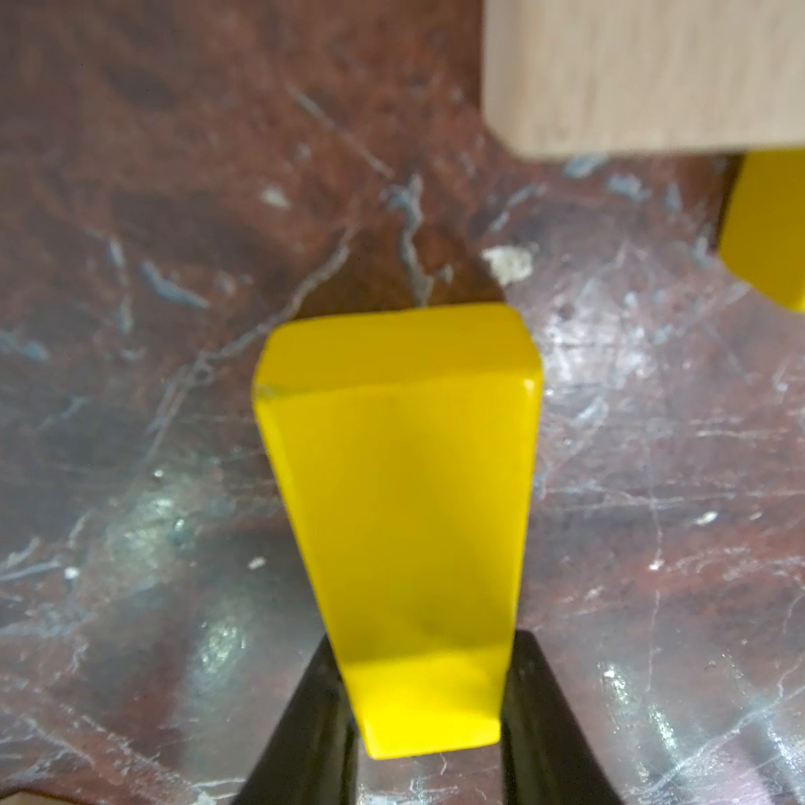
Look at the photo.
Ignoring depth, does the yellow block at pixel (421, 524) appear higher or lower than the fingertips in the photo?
higher
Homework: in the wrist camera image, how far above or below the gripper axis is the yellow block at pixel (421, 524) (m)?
up 0.050 m
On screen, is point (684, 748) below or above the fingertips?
below
